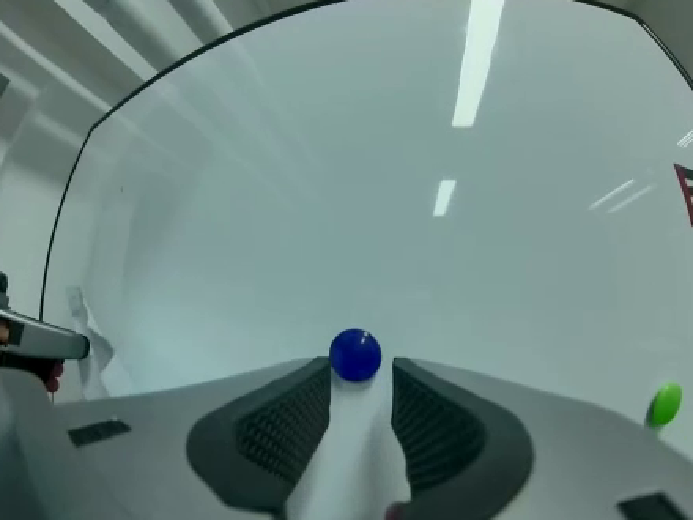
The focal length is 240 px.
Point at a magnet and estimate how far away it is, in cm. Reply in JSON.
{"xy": [356, 353], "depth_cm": 12.0}
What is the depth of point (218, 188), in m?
0.188
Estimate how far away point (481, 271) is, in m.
0.126
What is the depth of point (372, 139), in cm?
16.6
